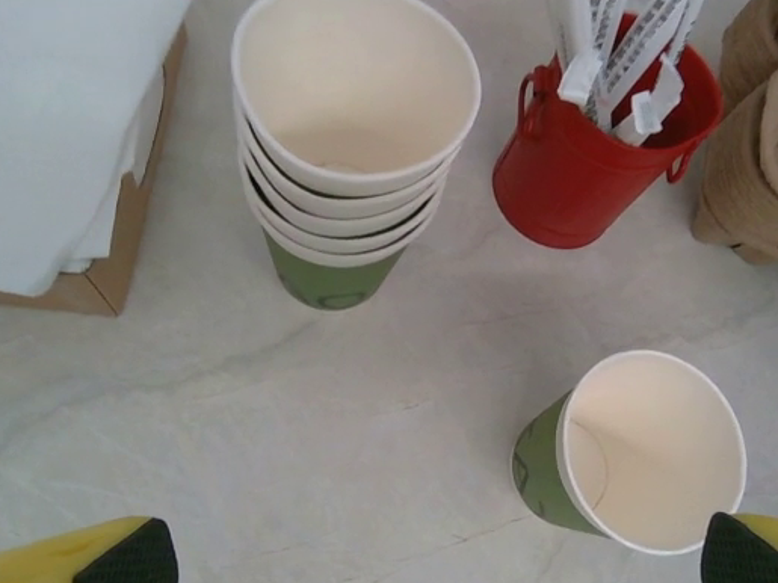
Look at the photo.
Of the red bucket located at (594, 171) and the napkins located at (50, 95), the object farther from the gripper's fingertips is the napkins.
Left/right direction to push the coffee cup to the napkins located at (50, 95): left.
